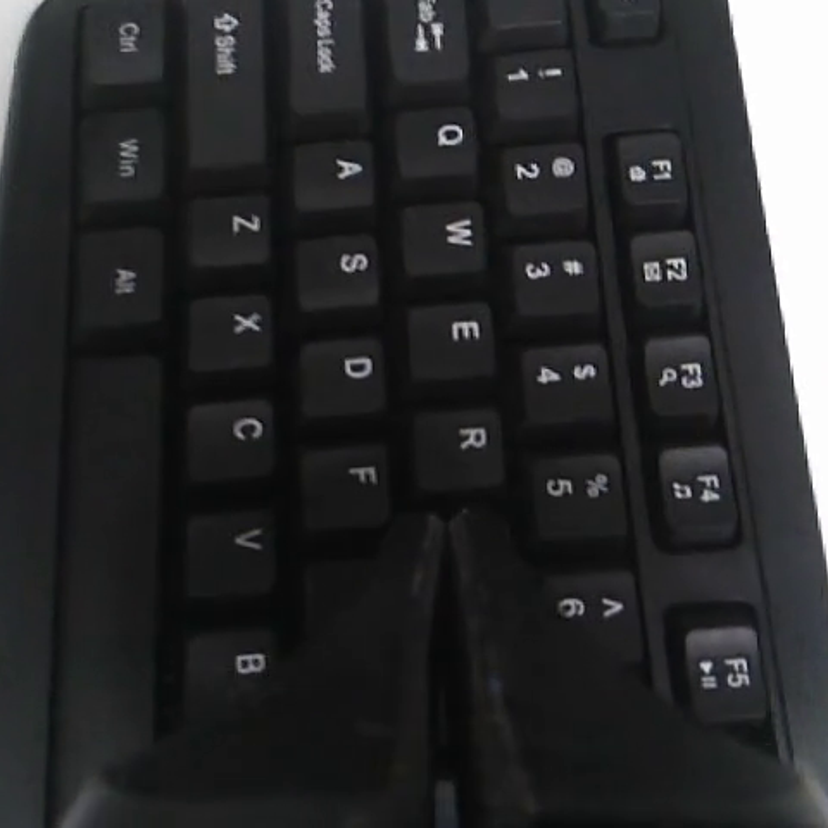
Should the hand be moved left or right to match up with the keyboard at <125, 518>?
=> My answer: left.
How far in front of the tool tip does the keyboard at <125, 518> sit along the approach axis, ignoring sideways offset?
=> 2.2 cm from the fingertips.
